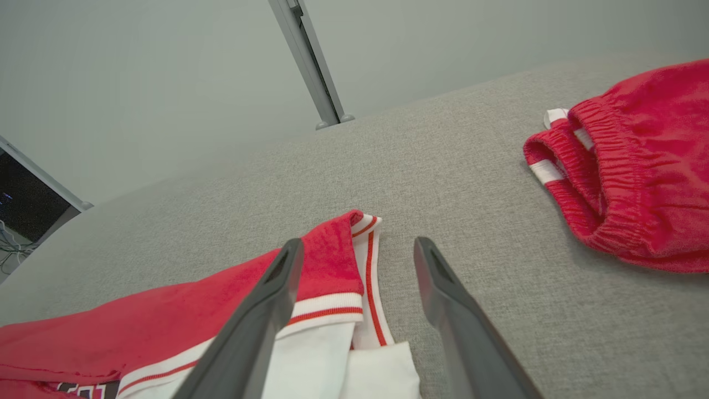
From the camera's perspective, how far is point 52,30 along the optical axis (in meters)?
0.557

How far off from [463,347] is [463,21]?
631mm

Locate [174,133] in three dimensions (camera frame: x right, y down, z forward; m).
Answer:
(-0.489, -0.176, 0.741)

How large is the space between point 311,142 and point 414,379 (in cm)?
30.2

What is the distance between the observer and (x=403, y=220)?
0.200 meters

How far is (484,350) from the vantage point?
6.5cm

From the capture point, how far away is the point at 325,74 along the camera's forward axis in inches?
24.37

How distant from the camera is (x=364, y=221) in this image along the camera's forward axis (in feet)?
0.593

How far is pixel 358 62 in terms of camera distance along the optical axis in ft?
1.954

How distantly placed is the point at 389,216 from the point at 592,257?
0.400 ft

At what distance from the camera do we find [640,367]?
103mm

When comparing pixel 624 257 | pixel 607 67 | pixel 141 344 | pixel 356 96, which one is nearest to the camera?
pixel 624 257

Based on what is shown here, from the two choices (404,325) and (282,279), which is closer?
(282,279)

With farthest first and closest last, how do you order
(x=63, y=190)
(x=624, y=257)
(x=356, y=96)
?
(x=63, y=190) > (x=356, y=96) > (x=624, y=257)

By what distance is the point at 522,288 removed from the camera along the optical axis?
142mm

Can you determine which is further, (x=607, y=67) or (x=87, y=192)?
(x=87, y=192)

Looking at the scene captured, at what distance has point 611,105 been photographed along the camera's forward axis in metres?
0.154

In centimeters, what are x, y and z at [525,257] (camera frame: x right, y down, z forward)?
(9.9, 3.4, 15.3)

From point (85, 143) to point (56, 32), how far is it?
1.051ft

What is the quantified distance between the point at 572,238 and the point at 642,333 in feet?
0.179

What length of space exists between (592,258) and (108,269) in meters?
0.440

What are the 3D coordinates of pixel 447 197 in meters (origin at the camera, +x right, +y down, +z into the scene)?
(0.071, -0.001, 0.203)
